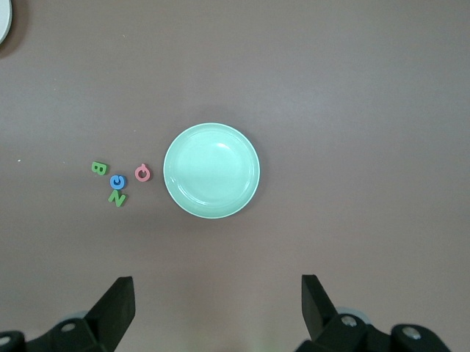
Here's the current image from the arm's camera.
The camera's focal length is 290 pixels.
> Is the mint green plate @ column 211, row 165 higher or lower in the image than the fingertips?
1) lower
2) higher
2
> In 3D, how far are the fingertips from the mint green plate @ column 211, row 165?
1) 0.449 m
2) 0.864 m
1
